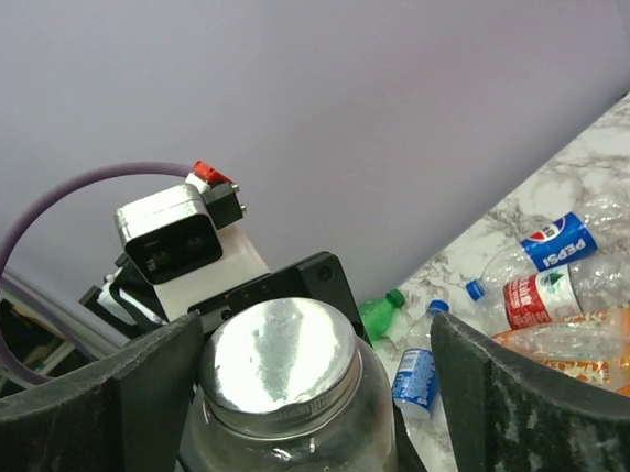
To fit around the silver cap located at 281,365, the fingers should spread 5 centimetres.
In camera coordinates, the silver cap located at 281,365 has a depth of 13 centimetres.
